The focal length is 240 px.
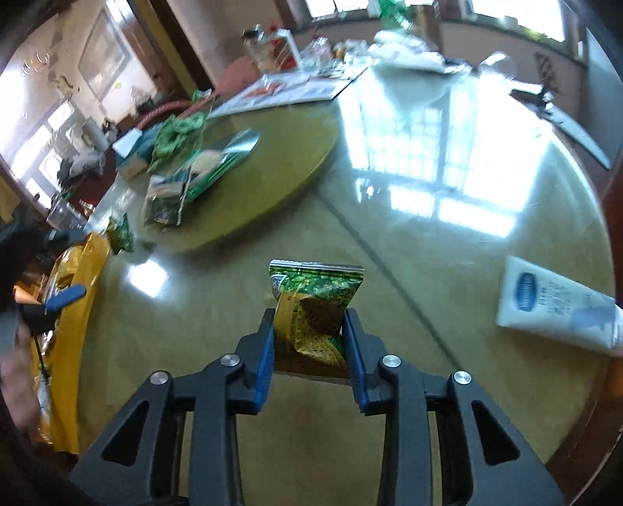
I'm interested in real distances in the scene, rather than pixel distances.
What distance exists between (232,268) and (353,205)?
0.121m

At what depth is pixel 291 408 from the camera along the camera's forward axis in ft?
0.436

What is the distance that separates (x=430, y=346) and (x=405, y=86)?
14.64 inches

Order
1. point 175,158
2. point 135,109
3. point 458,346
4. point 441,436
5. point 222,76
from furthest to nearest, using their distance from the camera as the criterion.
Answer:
point 135,109
point 222,76
point 175,158
point 458,346
point 441,436

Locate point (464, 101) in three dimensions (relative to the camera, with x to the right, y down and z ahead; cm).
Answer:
(22.7, -22.6, 23.9)

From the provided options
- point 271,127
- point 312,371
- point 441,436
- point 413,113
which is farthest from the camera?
point 271,127

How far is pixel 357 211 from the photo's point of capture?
0.199 m

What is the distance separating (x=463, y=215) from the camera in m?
0.164

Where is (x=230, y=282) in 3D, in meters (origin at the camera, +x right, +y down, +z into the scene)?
(-0.069, 0.023, 0.202)

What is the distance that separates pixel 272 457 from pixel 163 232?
0.255m

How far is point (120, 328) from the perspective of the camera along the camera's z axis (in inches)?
8.48

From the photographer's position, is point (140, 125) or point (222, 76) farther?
point (140, 125)

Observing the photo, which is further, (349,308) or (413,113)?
(413,113)

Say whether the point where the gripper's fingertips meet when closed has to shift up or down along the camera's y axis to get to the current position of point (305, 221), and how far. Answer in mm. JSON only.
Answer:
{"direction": "up", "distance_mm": 68}

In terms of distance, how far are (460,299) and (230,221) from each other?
0.668ft

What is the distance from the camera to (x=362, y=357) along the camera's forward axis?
3.16 inches

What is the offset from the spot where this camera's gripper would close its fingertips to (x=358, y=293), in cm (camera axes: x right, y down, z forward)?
(3.3, -1.1, 3.3)

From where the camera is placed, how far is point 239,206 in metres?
0.225

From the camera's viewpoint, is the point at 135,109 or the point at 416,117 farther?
the point at 135,109

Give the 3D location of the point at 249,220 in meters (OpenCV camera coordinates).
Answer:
(-0.054, -0.033, 0.211)

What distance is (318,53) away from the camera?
19.17 inches

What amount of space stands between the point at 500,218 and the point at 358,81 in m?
0.346

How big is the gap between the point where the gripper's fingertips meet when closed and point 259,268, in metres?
0.088

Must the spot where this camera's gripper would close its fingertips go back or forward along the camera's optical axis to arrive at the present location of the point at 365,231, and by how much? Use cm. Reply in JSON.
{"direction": "forward", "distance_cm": 5.8}

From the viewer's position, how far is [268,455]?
0.117m

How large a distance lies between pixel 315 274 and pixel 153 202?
0.238m

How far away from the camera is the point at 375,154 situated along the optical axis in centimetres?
22.4
